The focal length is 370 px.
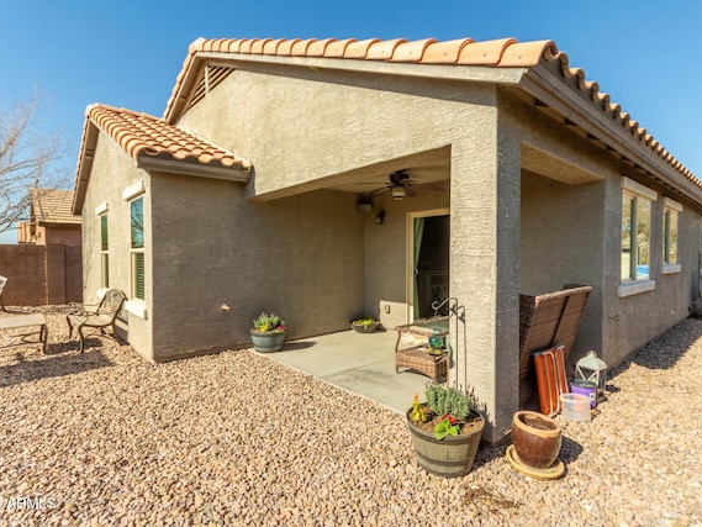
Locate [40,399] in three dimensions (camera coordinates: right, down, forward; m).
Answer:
(-3.82, 1.67, 4.71)

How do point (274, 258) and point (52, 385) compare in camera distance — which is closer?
point (52, 385)

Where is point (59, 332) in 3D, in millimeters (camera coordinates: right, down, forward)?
(-6584, 1563, 8655)

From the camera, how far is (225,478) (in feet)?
9.99

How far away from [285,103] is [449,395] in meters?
4.95

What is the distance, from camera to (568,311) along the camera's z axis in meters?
4.42

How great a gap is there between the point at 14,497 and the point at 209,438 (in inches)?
55.1

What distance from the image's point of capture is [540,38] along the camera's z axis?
2.99m

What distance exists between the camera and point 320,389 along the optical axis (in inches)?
195

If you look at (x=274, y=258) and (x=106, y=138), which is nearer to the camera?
(x=274, y=258)

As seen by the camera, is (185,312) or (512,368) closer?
(512,368)

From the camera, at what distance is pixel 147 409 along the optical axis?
14.5ft

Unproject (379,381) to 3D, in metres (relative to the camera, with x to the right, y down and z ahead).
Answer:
(0.40, 1.66, 5.20)

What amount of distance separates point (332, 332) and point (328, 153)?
4.48 m

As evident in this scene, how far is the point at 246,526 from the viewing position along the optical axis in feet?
8.24

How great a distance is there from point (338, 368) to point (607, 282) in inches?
162

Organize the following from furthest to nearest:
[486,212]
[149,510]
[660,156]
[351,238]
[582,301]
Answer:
[351,238] → [660,156] → [582,301] → [486,212] → [149,510]

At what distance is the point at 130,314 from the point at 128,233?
1583 millimetres

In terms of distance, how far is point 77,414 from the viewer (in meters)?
4.29

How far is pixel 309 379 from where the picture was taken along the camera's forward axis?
5.35m

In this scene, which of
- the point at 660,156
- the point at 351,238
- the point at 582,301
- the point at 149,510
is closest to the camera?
the point at 149,510

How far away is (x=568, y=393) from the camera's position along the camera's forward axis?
174 inches

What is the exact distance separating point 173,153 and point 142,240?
1.75 meters
